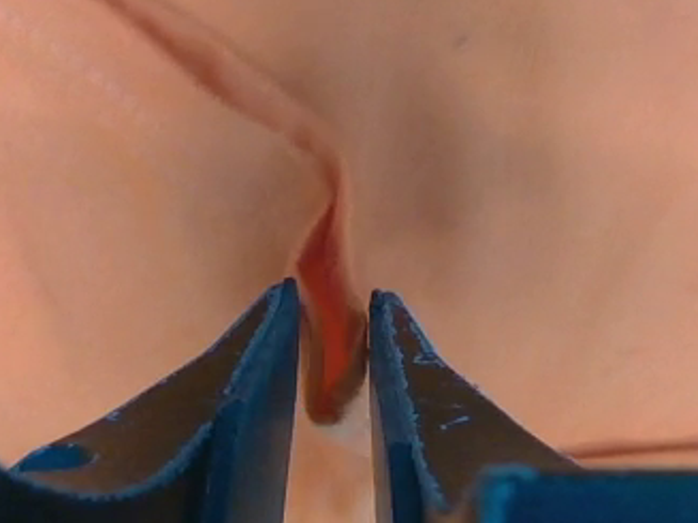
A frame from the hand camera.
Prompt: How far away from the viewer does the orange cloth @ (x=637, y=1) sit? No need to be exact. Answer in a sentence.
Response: Its depth is about 175mm.

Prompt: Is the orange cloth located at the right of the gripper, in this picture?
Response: Yep

